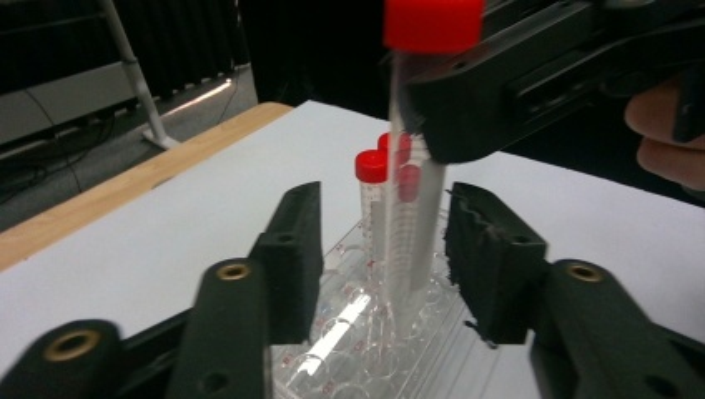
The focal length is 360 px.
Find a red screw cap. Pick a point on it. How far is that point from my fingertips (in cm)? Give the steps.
Where the fingertips would meet: at (383, 224), depth ≈ 11.4 cm
Red screw cap: at (431, 27), depth ≈ 7.6 cm
Forward = object depth − fingertip depth = 7.6 − 11.4 = -3.8 cm
Right of the fingertips ≈ 0.7 cm
Down from the fingertips ≈ -4.4 cm
Total distance = √(forward² + right² + down²) = √((-3.8)² + 0.7² + (-4.4)²) = 5.9 cm
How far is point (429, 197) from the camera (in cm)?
10.2
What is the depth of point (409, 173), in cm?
9.8
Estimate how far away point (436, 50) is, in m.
0.08
